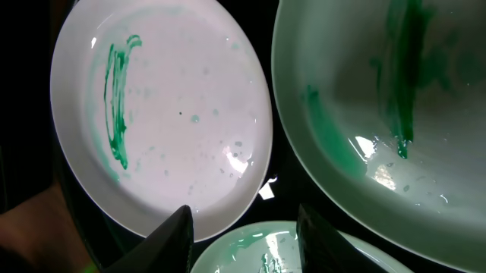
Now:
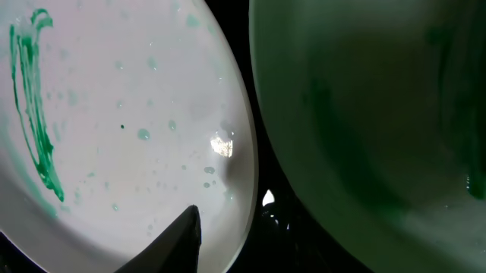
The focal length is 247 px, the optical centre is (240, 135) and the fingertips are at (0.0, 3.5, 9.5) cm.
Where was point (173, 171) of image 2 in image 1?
[213, 145]
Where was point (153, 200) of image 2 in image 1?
[198, 167]
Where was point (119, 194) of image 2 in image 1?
[171, 163]
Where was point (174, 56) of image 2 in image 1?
[223, 69]
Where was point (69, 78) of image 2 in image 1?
[146, 80]
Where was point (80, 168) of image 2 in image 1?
[144, 143]
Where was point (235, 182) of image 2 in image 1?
[255, 152]
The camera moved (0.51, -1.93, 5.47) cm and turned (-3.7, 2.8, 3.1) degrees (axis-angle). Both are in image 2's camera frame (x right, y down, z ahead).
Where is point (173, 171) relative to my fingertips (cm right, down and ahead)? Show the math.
Match in image 1: (213, 145)
Lens distortion: small
With the camera's turn undone = (213, 145) rotated by (3.7, -2.8, -3.1) degrees = (201, 131)
Parallax in y = 131 − 171 = -40 px
Pixels from centre = 131 − 135 = -4 px
Depth = (focal length × move down − pixels from centre × move ahead) ÷ parallax = (247 × (-1.93) − (-4) × 5.47) ÷ (-40) = (-476.71 − (-21.88)) ÷ (-40) = -454.83 ÷ (-40) = 11.4 cm
Right of the camera = (x − centre x) × depth ÷ focal length = (173 − 240) × 11.4 ÷ 247 = -3.1 cm
Down from the camera = (y − centre y) × depth ÷ focal length = (171 − 135) × 11.4 ÷ 247 = 1.7 cm
From the fingertips = (right, down, depth) − fingertips = (-3.1, 1.7, 11.4) − (0.0, 3.5, 9.5) = (-3.1, -1.8, 1.9) cm
Between the fingers? no
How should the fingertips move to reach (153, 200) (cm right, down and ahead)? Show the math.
Match in image 1: (198, 167)
Lens distortion: small
With the camera's turn undone = (198, 167) rotated by (3.7, -2.8, -3.1) degrees = (187, 154)
Parallax in y = 154 − 200 = -46 px
Pixels from centre = 154 − 135 = 19 px
Depth = (focal length × move down − pixels from centre × move ahead) ÷ parallax = (247 × (-1.93) − 19 × 5.47) ÷ (-46) = (-476.71 − 103.93) ÷ (-46) = -580.64 ÷ (-46) = 12.6 cm
Right of the camera = (x − centre x) × depth ÷ focal length = (153 − 240) × 12.6 ÷ 247 = -4.4 cm
Down from the camera = (y − centre y) × depth ÷ focal length = (200 − 135) × 12.6 ÷ 247 = 3.3 cm
From the fingertips = (right, down, depth) − fingertips = (-4.4, 3.3, 12.6) − (0.0, 3.5, 9.5) = (-4.4, -0.2, 3.1) cm
Between the fingers? no
